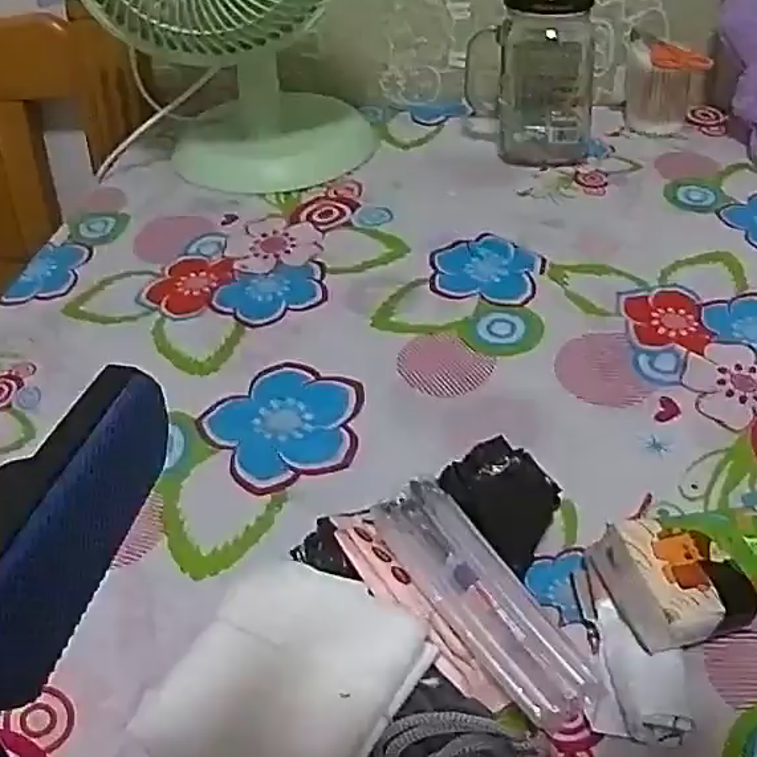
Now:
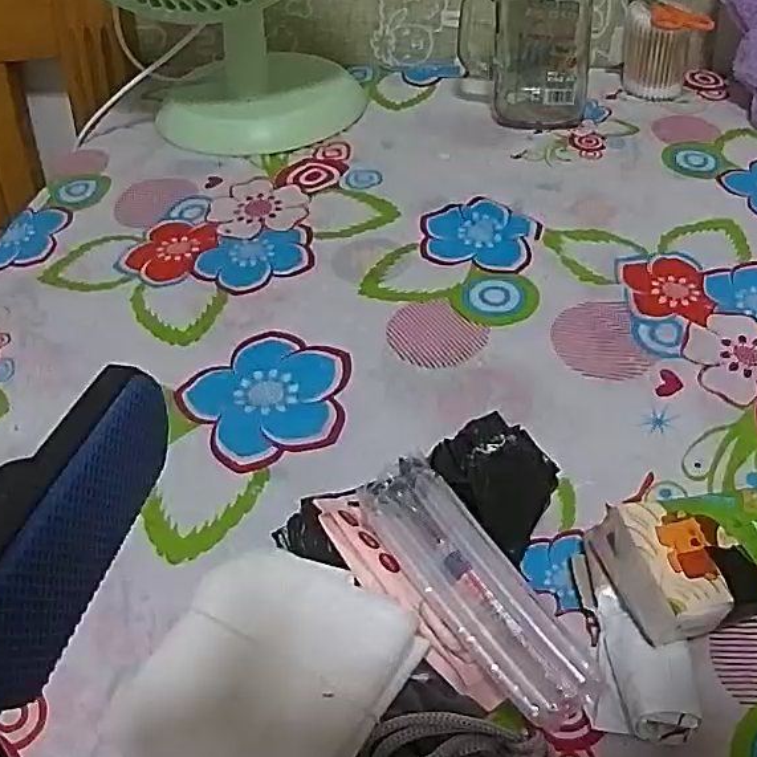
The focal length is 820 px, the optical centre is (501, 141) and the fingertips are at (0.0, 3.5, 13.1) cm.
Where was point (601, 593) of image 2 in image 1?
[601, 605]
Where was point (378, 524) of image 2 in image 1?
[391, 540]
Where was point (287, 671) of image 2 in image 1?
[305, 674]
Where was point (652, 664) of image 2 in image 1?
[649, 670]
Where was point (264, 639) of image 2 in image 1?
[283, 645]
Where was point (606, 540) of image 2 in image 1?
[606, 555]
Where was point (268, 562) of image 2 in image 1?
[287, 576]
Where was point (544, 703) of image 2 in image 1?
[547, 706]
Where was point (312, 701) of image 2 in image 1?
[329, 702]
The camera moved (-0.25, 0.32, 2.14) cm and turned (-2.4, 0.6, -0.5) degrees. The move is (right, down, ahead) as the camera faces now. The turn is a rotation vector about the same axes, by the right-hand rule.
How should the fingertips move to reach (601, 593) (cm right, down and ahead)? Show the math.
In image 1: (601, 605)
Lens distortion: too large to triangulate
Depth ~ 26.4 cm
Right of the camera ~ 3.6 cm
Down from the camera ~ 16.4 cm
From the fingertips = (right, down, depth) - fingertips = (3.6, 16.4, 26.4) - (0.0, 3.5, 13.1) = (3.6, 12.9, 13.3) cm
Between the fingers? no
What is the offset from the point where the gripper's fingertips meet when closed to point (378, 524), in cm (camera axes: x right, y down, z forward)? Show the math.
In image 1: (391, 540)
Lens distortion: too large to triangulate
Depth ~ 25.1 cm
Right of the camera ~ -4.1 cm
Down from the camera ~ 12.8 cm
From the fingertips = (right, down, depth) - fingertips = (-4.1, 12.8, 25.1) - (0.0, 3.5, 13.1) = (-4.1, 9.3, 12.0) cm
Between the fingers? no
